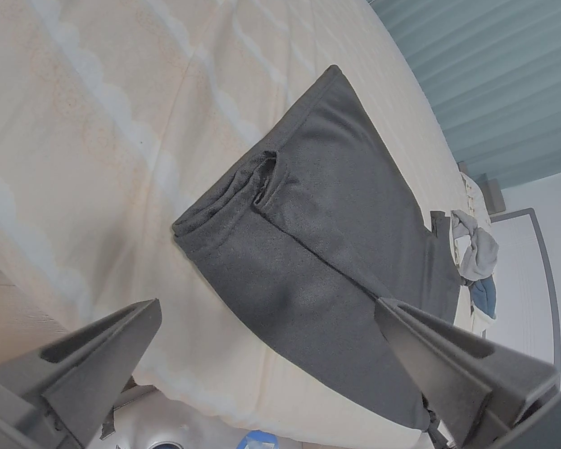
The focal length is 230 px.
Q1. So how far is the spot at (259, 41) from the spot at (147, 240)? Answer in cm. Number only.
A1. 20.9

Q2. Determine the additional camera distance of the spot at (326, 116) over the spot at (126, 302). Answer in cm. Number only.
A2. 13.2

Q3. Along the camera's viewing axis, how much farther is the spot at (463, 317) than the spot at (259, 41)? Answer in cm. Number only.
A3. 46.1

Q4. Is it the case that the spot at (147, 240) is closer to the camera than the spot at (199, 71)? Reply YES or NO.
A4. YES

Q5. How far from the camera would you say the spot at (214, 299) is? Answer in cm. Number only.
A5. 12.6

